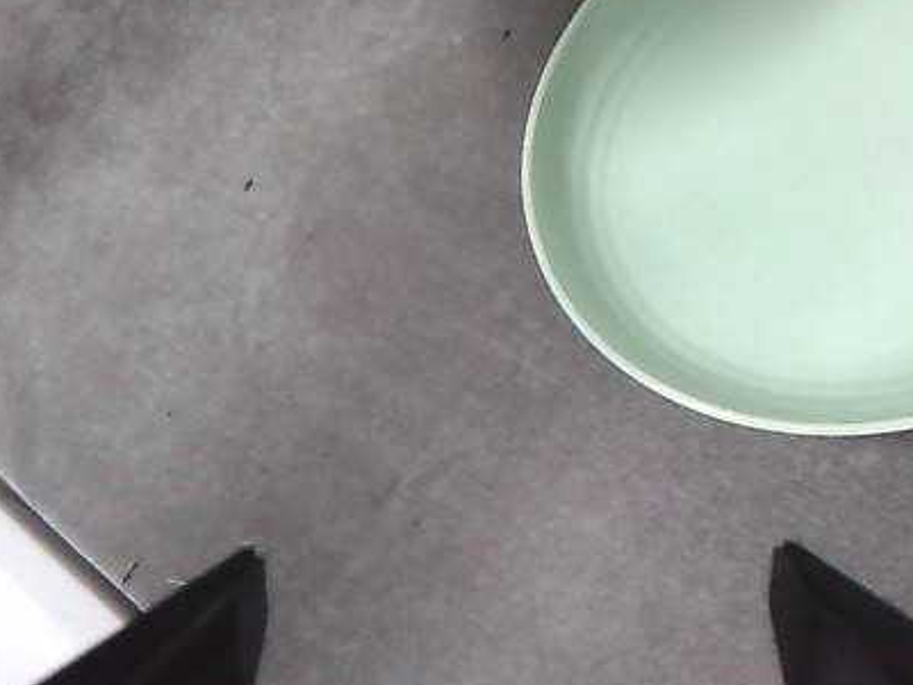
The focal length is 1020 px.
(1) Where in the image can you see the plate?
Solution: [884, 133]
